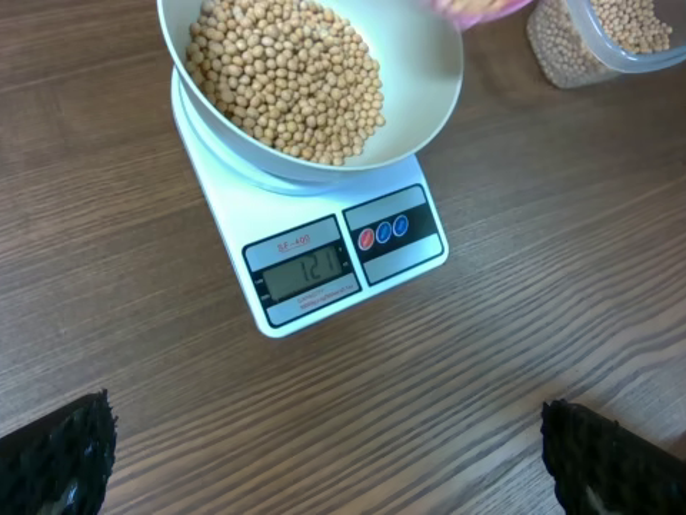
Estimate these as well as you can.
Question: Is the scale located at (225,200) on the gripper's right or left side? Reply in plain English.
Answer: In this image, the scale located at (225,200) sits on the gripper's left.

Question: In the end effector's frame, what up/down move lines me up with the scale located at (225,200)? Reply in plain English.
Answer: In the gripper frame, the vertical correction needed to align with the scale located at (225,200) is 2.2cm down.

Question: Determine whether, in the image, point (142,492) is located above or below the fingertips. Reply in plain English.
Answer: In the image, point (142,492) is below the fingertips.

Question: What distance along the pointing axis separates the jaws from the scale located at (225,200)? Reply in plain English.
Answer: Along where the gripper points, the separation between its tips and the scale located at (225,200) is 20.3cm.

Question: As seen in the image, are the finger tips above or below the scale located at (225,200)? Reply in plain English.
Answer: In the image, the finger tips are below the scale located at (225,200).

